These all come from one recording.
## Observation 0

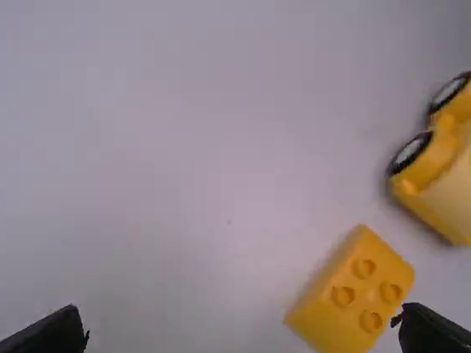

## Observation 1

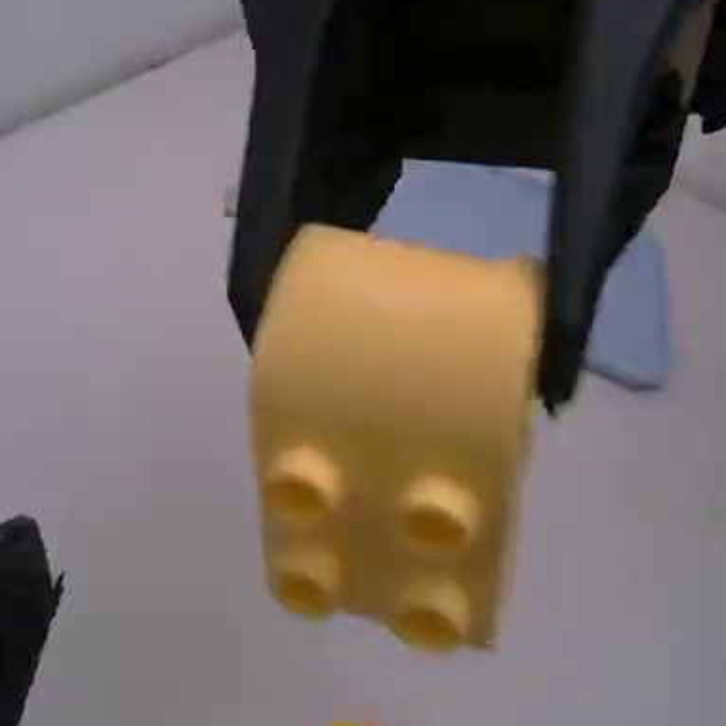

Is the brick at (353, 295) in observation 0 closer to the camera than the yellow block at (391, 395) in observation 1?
No
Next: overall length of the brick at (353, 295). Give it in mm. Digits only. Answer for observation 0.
60
